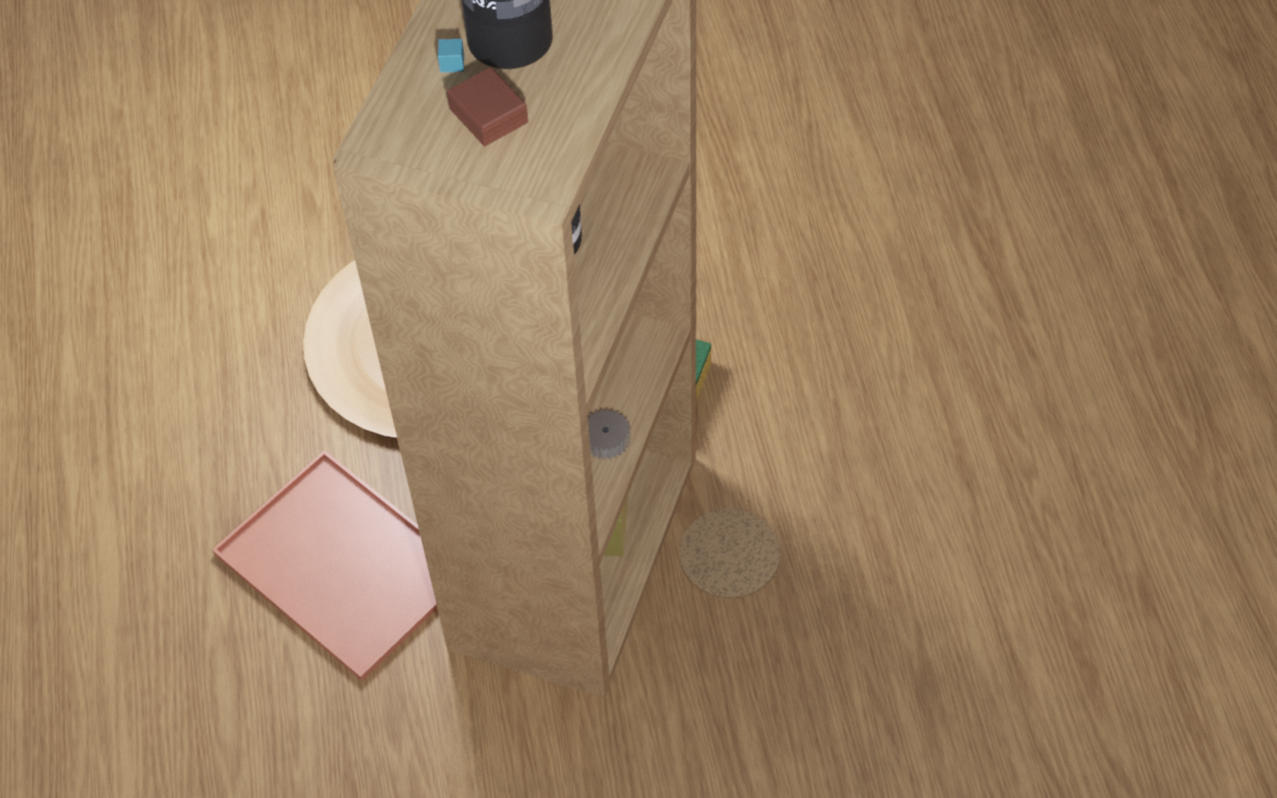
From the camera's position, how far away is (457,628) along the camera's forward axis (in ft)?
6.025

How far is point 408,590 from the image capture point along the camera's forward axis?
6.298ft

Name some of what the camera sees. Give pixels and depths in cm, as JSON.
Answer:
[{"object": "gear", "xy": [608, 434], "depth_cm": 170.5}]

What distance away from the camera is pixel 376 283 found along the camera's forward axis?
4.560 feet

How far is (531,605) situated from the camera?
68.55 inches

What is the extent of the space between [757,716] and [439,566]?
1.126ft

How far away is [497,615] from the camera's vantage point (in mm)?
1783

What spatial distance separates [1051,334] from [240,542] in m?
0.876

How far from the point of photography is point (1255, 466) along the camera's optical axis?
6.492 feet

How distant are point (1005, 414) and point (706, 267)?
365 millimetres

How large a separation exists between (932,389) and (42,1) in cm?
120.1

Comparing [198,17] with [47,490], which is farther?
[198,17]

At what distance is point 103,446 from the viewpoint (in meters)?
2.026

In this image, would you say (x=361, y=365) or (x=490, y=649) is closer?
(x=490, y=649)

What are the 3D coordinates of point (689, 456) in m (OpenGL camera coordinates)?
(0.052, -0.058, -1.970)

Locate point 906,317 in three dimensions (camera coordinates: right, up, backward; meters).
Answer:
(0.289, 0.088, -2.093)

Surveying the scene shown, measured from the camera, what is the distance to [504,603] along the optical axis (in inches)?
69.16

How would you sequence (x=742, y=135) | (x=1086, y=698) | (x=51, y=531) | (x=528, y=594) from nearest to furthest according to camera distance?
(x=528, y=594), (x=1086, y=698), (x=51, y=531), (x=742, y=135)
